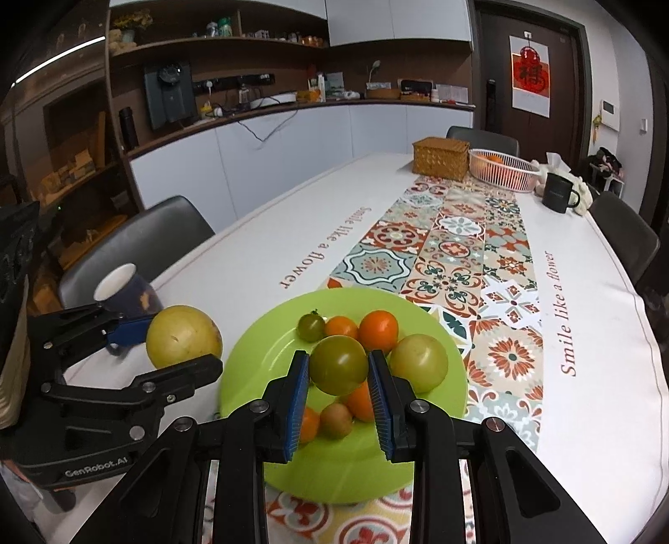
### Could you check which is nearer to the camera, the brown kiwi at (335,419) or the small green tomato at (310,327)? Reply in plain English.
The brown kiwi, it seems.

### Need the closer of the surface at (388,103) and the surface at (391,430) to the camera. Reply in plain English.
The closer one is the surface at (391,430).

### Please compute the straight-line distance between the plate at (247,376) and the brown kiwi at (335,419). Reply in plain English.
About 98 millimeters apart.

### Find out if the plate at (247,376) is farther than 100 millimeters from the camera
Yep.

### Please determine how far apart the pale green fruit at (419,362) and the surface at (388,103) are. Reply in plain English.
Straight line: 1873 millimeters.

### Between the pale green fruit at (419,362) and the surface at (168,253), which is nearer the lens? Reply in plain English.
Should be the pale green fruit at (419,362).

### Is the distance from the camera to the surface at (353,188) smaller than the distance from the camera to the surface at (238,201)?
Yep.

